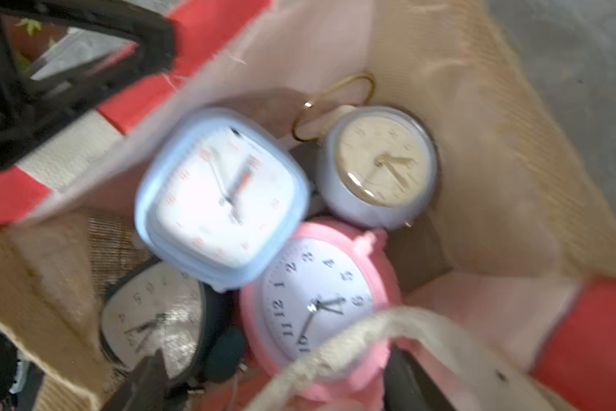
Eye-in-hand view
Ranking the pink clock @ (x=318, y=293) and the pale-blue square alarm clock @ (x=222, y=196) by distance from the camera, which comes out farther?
The pink clock, by depth.
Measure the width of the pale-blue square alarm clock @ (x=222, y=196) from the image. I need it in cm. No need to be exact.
I'd put it at 9 cm.
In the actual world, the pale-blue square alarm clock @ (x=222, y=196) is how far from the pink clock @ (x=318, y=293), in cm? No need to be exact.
Estimated: 10 cm.
